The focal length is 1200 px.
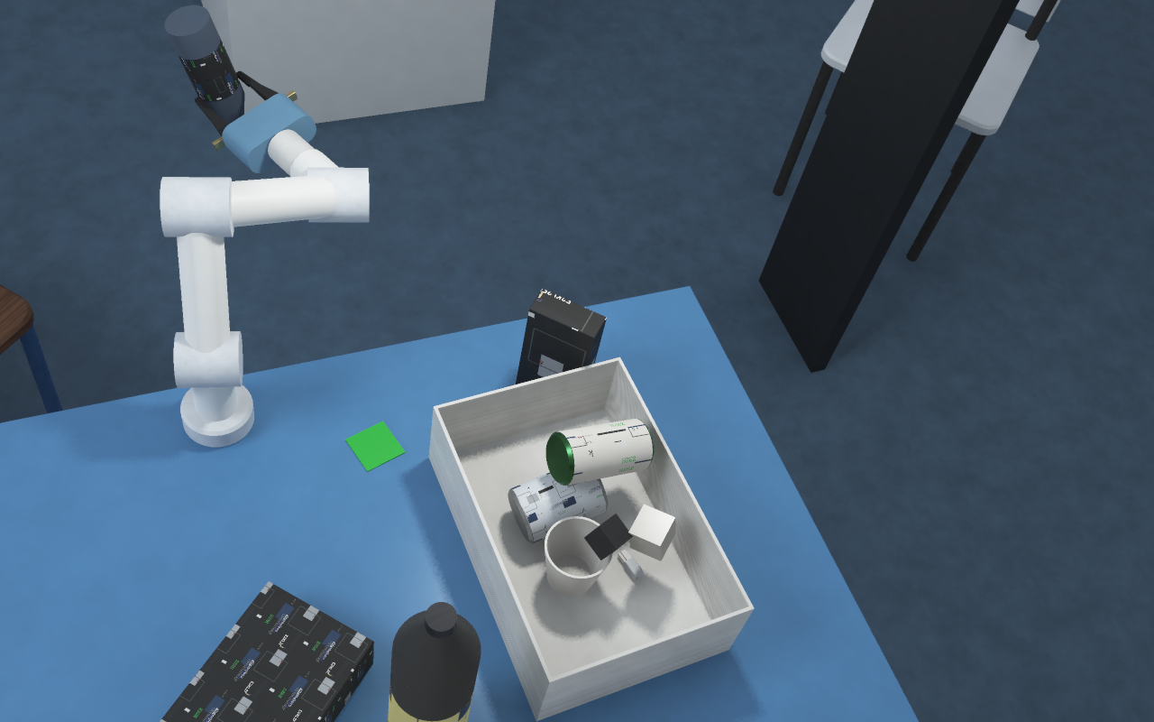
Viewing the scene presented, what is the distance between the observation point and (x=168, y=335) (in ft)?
8.494

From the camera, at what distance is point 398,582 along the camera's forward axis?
4.856 ft

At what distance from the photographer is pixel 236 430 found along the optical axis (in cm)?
153.9

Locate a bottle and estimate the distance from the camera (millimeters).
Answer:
[206, 60], 1587 millimeters

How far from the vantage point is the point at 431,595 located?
1477 mm

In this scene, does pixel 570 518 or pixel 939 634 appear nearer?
pixel 570 518

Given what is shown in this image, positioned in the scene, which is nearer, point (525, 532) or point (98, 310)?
point (525, 532)

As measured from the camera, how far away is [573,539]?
150.7cm

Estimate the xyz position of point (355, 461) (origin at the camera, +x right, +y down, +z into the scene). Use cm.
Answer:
(-29.0, 13.2, 157.3)

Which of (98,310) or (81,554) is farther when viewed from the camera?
(98,310)

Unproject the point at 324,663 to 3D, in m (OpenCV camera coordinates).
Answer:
(-0.282, 0.337, 1.339)

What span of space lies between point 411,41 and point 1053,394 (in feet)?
5.785

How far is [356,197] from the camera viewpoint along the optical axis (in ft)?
4.900

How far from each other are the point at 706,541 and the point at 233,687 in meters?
0.570

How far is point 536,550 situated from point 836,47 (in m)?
1.710

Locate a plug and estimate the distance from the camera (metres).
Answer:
(630, 565), 1.523 metres

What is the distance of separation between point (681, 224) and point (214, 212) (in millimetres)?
1794

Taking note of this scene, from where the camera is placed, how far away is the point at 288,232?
2.810 meters

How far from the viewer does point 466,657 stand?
1169 mm
